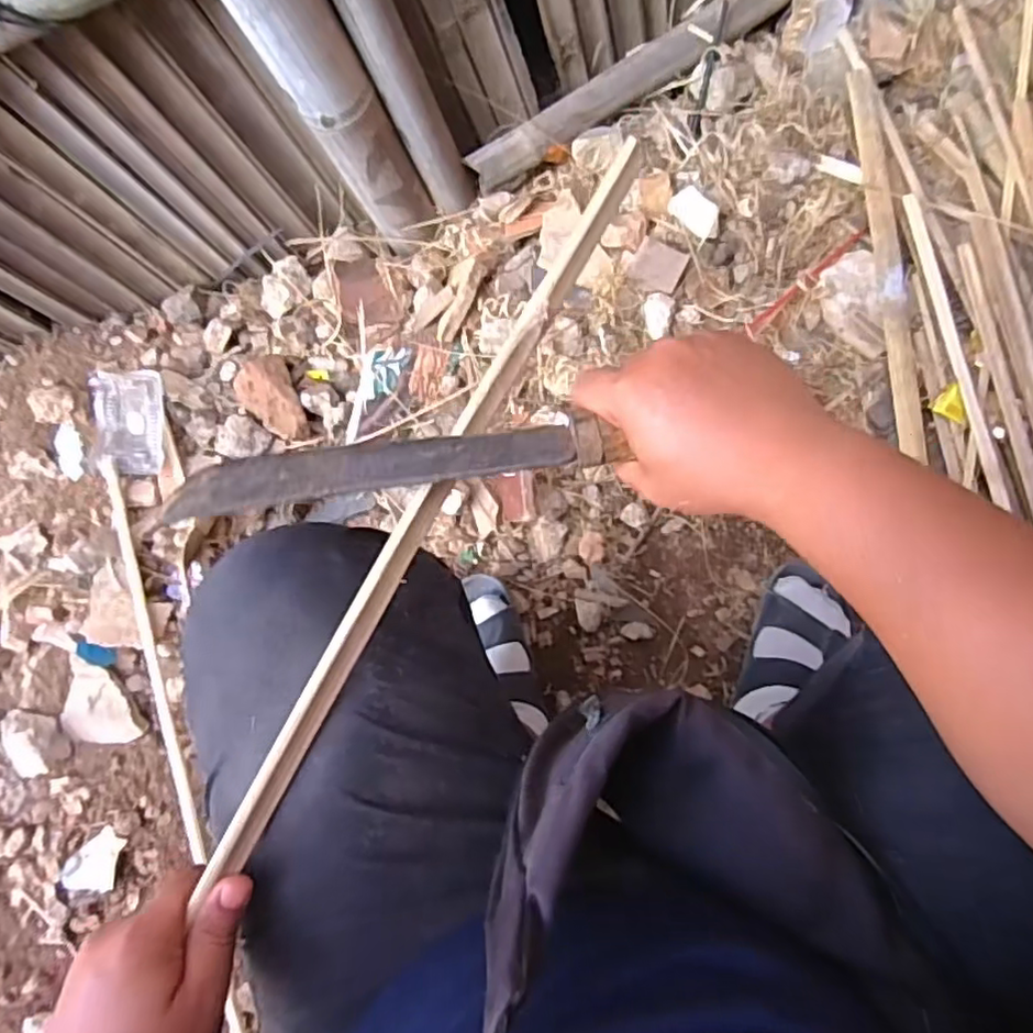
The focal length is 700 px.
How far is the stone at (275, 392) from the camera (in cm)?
82.0
